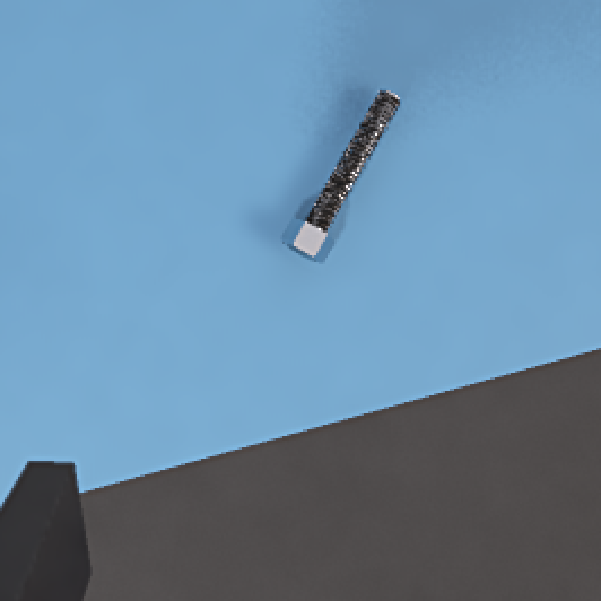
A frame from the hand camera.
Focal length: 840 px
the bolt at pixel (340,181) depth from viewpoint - 242 mm
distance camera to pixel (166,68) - 246 mm
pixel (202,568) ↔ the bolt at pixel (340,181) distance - 115 mm
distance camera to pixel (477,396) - 255 mm
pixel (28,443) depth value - 240 mm
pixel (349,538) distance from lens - 250 mm
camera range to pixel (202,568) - 245 mm
